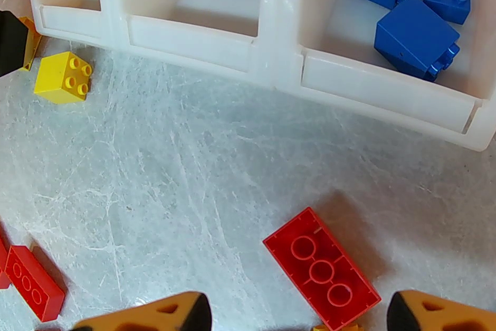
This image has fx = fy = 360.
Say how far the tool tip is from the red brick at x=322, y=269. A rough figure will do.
4 in
